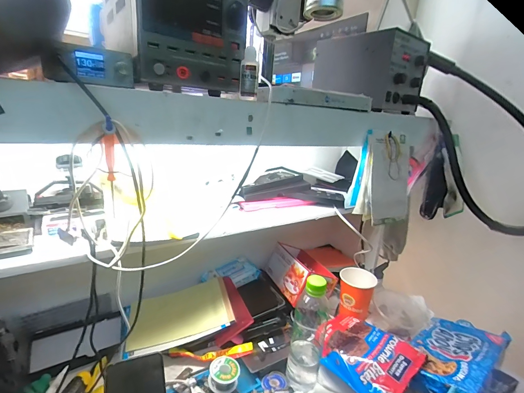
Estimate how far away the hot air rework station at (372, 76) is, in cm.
70.9
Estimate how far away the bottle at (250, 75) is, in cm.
38.9
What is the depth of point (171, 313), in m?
0.60
